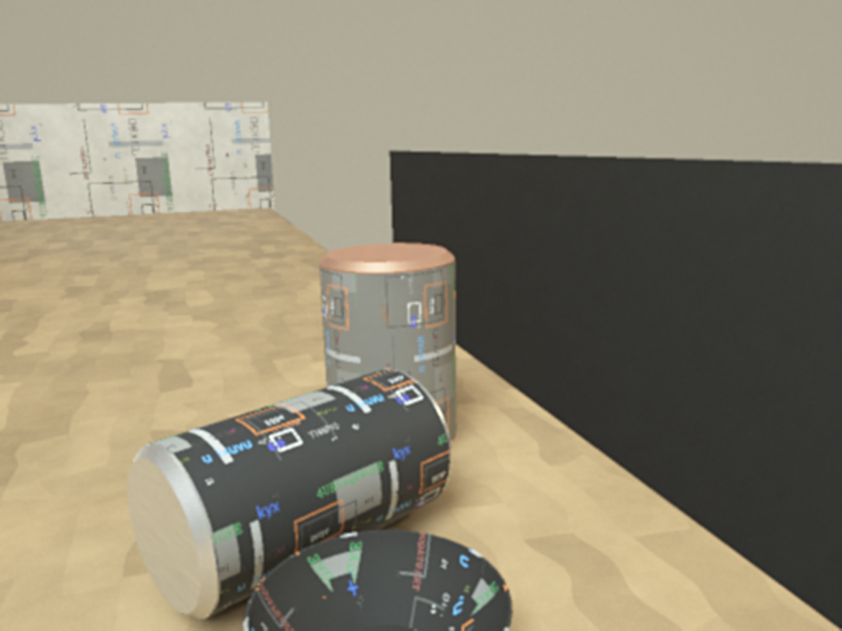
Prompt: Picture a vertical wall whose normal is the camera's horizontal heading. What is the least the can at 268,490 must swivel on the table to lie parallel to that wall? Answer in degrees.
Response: 44 deg

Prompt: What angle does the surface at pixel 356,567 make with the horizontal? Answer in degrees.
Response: 55 deg

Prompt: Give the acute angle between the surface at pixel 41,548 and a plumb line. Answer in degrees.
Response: 90 deg

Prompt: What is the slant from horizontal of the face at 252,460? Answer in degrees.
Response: 37 deg

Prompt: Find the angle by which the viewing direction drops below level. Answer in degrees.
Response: 14 deg

